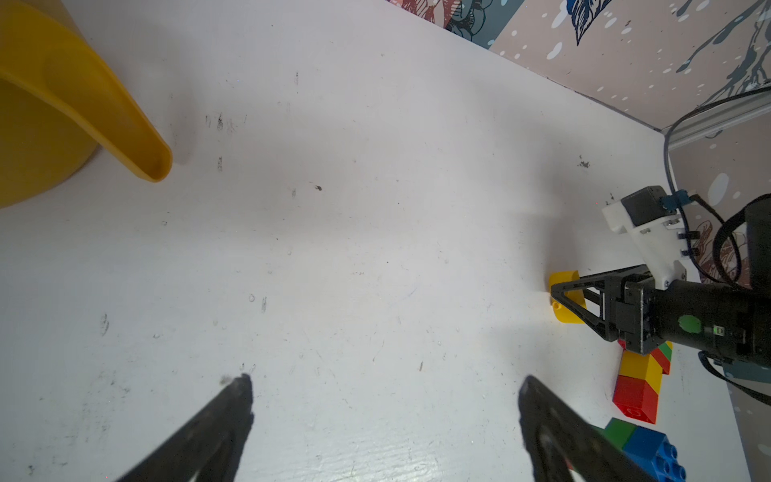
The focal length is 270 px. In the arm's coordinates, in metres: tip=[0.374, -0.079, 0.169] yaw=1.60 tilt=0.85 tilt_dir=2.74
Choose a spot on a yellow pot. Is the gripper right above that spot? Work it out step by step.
Yellow pot: at (68, 107)
Spot straight below the gripper: (307, 349)
Error right in the image ≈ -0.126 m
Error up in the image ≈ 0.104 m
Image right, in the arm's axes = (cos(yaw), sin(yaw)) = (cos(1.60), sin(1.60)) = (-0.029, 1.000)
Image up, in the arm's axes = (-sin(yaw), cos(yaw)) = (-1.000, -0.029)
Move = error right * image right + error up * image up = -0.126 * (-0.029, 1.000) + 0.104 * (-1.000, -0.029) = (-0.100, -0.129) m
Goal = tip + move = (0.374, -0.079) + (-0.100, -0.129) = (0.274, -0.208) m
Length of the move = sqrt((-0.100)^2 + (-0.129)^2) = 0.163 m
Lined up (within 0.02 m)? 0.163 >= 0.02, so no
